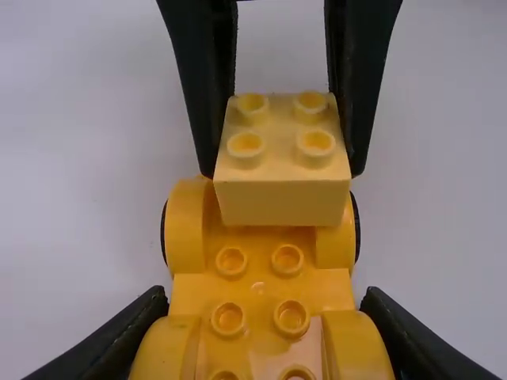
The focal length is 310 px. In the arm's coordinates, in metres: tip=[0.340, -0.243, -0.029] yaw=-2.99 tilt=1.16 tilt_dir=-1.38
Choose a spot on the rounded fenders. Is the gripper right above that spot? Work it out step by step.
Rounded fenders: pixel (184, 230)
Where the gripper would land: (261, 305)
Offset right in the image: about -0.021 m
Offset up in the image: about 0.014 m
Image right, in the arm's axes = (cos(yaw), sin(yaw)) = (cos(-2.99), sin(-2.99)) = (-0.989, -0.151)
Image up, in the arm's axes = (-sin(yaw), cos(yaw)) = (0.151, -0.989)
Move = offset right * image right + offset up * image up = -0.021 * (-0.989, -0.151) + 0.014 * (0.151, -0.989) = (0.023, -0.011) m
Target = tip + move = (0.340, -0.243) + (0.023, -0.011) = (0.363, -0.254) m
Distance to move = sqrt(0.023^2 + (-0.011)^2) = 0.025 m
Lined up (within 0.02 m)? 0.025 >= 0.02, so no
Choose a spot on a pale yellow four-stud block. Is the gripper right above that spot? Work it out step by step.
Pale yellow four-stud block: pixel (282, 170)
Where the gripper would land: (261, 305)
Offset right in the image: about 0.009 m
Offset up in the image: about 0.018 m
Image right, in the arm's axes = (cos(yaw), sin(yaw)) = (cos(-2.99), sin(-2.99)) = (-0.989, -0.151)
Image up, in the arm's axes = (-sin(yaw), cos(yaw)) = (0.151, -0.989)
Move = offset right * image right + offset up * image up = 0.009 * (-0.989, -0.151) + 0.018 * (0.151, -0.989) = (-0.006, -0.019) m
Target = tip + move = (0.340, -0.243) + (-0.006, -0.019) = (0.334, -0.262) m
Distance to move = sqrt((-0.006)^2 + (-0.019)^2) = 0.01992 m
Lined up (within 0.02 m)? 0.01992 < 0.02, so yes
